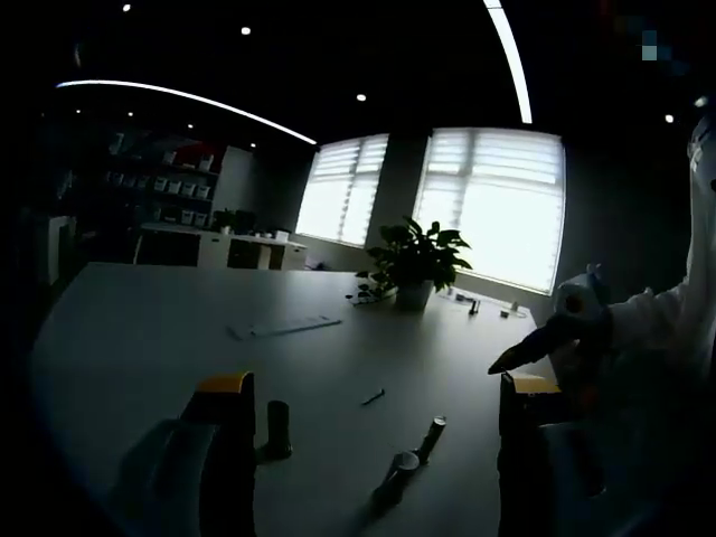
Please report how much more distance separates the camera from the spot at pixel [196, 158] than from the spot at pixel [464, 281]. Tell me briefly.

It's 1.23m deeper.

Camera distance of the spot at pixel [227, 218]? Tell me briefly.

Maybe 2.69m.

How far are the spot at pixel [196, 158] and the spot at pixel [429, 417] from each other? Tell me briefly.

5.84m

From this vantage point, how far off is the spot at pixel [452, 138]? Tell me briefly.

Approximately 2.51m.

From where this photo was taken, how far away is the spot at pixel [329, 264]? Tell me briefly.

Its depth is about 3.67m.

Compared with the spot at pixel [429, 417], is the spot at pixel [505, 148] farther from the camera?

Yes.

